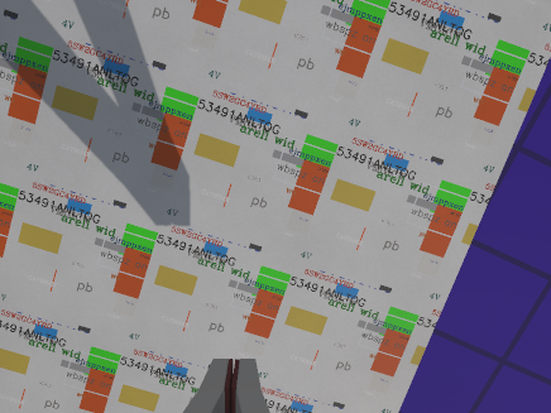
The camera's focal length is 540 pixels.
(1) Tell me how far into the scene the surface at (229,153) sits, measured from the camera. (in meters)
Solution: That's 0.190 m.
(2) what is distance between the surface at (362,240) and the surface at (526,86)
(in meters)
Solution: Looks like 0.078 m.
(3) Can you tell how far the surface at (416,166) is from the camera, in meters?
Solution: About 0.192 m.
(4) I'd like the distance from the camera to the surface at (473,220). (in meters)
Solution: Estimated at 0.196 m.
(5) Compute the depth of the surface at (362,240) in camera coordinates. (in meters)
Solution: 0.198 m, roughly.
